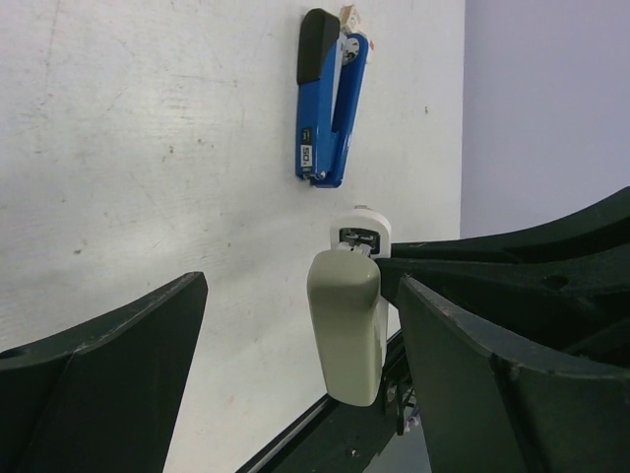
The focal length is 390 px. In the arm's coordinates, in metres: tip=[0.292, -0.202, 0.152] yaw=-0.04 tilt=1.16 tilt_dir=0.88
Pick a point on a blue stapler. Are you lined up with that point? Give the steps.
Blue stapler: pixel (331, 56)
Spot straight below the gripper: (119, 258)
Offset right in the picture ≈ 0.172 m
Offset up in the picture ≈ 0.166 m
Picture right, in the arm's axes = (cos(yaw), sin(yaw)) = (cos(-0.04), sin(-0.04)) = (0.999, -0.040)
Picture up, in the arm's axes = (-sin(yaw), cos(yaw)) = (0.040, 0.999)
Move = offset right × picture right + offset up × picture up = 0.172 × (0.999, -0.040) + 0.166 × (0.040, 0.999) = (0.178, 0.159) m
Goal = tip + move = (0.292, -0.202) + (0.178, 0.159) = (0.470, -0.043) m
Length of the move = √(0.178² + 0.159²) = 0.239 m
Lined up (within 0.02 m)? 0.239 ≥ 0.02, so no
